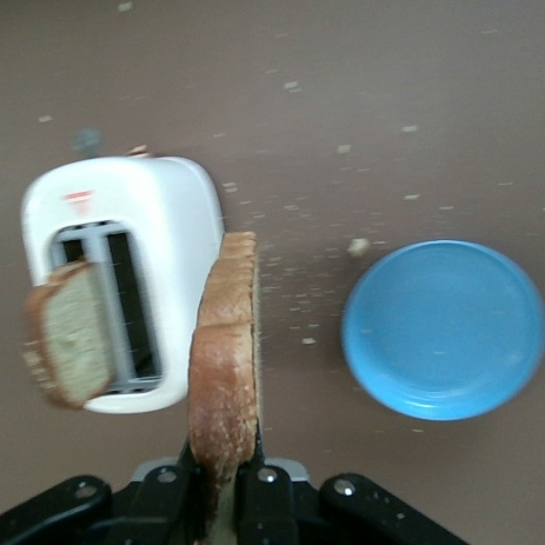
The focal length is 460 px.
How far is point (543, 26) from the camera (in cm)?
42.7
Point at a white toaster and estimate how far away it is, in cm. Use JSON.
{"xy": [163, 215], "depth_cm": 36.7}
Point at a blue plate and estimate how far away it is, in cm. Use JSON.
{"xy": [444, 330], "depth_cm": 49.2}
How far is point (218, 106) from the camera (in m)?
0.49
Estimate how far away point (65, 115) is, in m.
0.52
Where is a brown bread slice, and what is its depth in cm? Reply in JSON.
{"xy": [226, 357], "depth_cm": 12.3}
